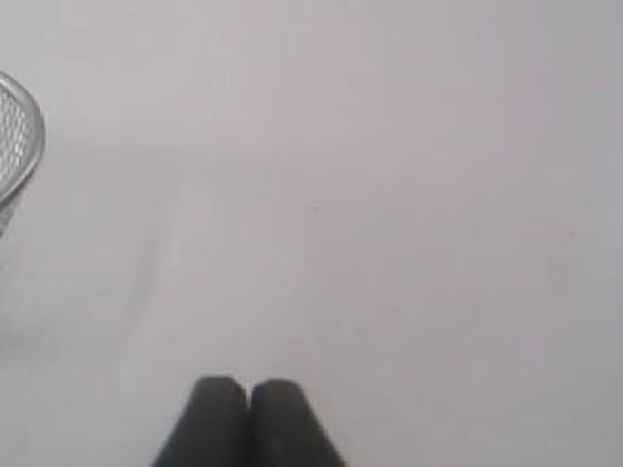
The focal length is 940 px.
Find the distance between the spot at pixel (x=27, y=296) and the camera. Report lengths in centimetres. 39.3
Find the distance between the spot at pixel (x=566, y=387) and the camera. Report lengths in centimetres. 35.7
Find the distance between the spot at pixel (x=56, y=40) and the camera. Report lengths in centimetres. 59.5
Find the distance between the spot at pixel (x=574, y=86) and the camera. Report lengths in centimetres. 54.7
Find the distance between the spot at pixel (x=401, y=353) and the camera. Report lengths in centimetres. 37.0
